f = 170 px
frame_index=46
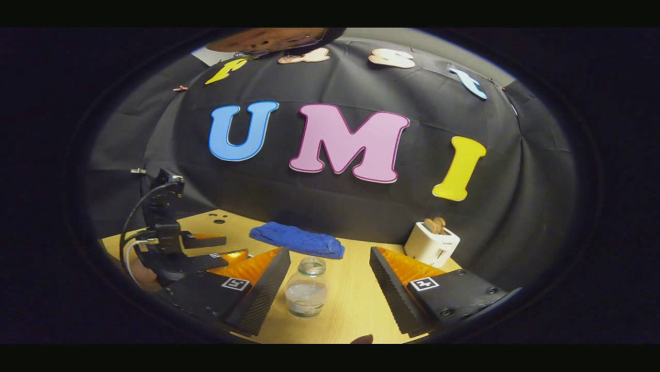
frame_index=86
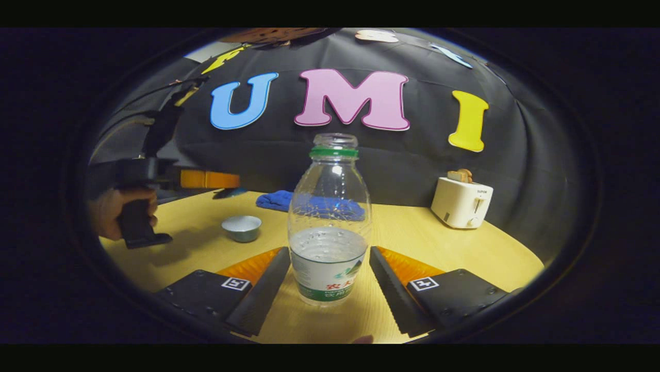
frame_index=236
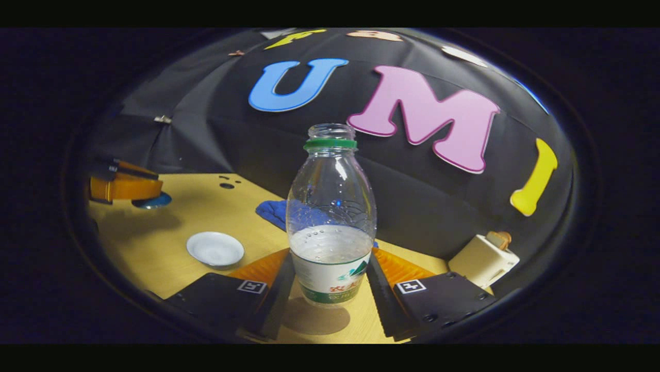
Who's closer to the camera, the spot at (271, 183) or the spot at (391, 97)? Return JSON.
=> {"value": "spot at (391, 97)"}
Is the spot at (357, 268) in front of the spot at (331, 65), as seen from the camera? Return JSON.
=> {"value": true}
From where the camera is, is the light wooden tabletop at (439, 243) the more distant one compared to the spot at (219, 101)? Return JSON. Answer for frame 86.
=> {"value": false}
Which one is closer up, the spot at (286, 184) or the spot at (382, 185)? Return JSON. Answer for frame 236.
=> {"value": "spot at (382, 185)"}
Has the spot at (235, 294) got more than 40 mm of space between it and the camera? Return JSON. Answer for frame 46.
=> {"value": true}
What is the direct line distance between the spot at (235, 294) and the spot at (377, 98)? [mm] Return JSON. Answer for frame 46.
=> {"value_mm": 712}
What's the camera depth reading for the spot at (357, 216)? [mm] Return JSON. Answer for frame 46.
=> {"value_mm": 695}
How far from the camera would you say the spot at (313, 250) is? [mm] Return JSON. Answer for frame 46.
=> {"value_mm": 597}
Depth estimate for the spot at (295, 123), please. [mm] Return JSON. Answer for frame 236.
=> {"value_mm": 477}
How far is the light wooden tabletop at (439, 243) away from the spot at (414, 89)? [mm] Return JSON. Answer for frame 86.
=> {"value_mm": 603}
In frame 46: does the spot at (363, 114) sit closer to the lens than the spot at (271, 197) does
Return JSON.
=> {"value": true}
